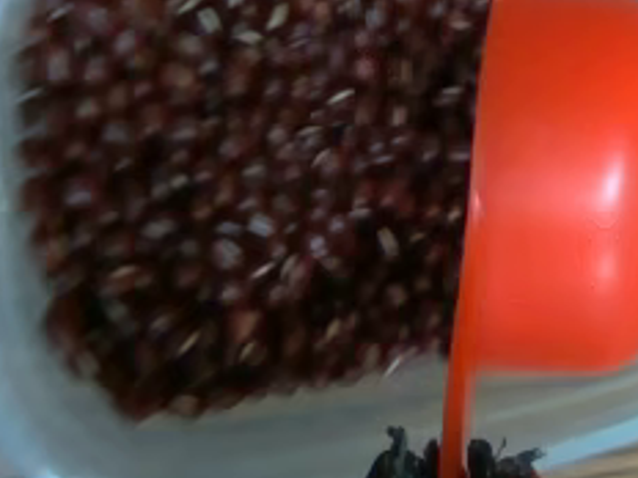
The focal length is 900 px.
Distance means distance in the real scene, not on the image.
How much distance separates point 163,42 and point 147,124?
1.5 cm

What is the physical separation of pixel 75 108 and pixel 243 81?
29mm

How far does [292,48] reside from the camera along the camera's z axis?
6.77 inches

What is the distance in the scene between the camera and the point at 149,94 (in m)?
0.166

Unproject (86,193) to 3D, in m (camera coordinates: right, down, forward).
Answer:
(-0.039, -0.008, 0.165)

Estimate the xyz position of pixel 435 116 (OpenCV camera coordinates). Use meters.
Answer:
(0.024, -0.025, 0.181)

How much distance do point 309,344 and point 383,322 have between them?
1.6 cm

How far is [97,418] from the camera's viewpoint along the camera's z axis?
164 millimetres

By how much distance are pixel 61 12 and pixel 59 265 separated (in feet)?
0.142

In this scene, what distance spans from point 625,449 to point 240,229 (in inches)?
5.93

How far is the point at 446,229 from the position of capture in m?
0.184

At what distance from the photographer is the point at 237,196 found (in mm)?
173

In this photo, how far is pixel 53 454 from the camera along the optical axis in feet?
0.492

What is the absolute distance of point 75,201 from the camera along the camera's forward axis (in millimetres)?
164

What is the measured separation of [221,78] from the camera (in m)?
0.169

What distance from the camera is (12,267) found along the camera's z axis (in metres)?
0.152

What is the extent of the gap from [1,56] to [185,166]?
0.037 meters

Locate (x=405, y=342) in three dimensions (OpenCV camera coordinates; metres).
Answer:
(0.018, 0.021, 0.186)
